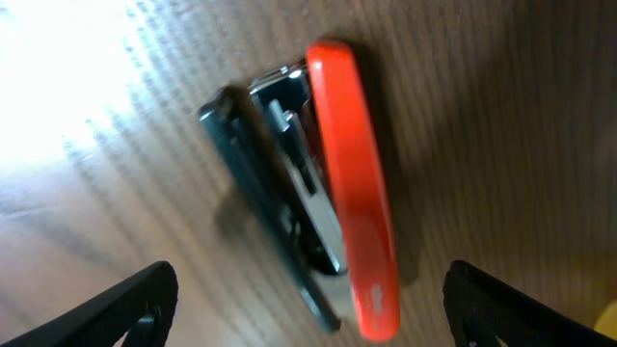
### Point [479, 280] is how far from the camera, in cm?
About 7.7 centimetres

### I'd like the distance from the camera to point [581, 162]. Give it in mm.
About 107 millimetres

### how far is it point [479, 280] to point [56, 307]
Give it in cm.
About 15.9 centimetres

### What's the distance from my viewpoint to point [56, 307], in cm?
About 12.9 centimetres

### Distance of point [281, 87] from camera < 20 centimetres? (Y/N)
Y

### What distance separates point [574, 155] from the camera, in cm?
About 10.6 centimetres

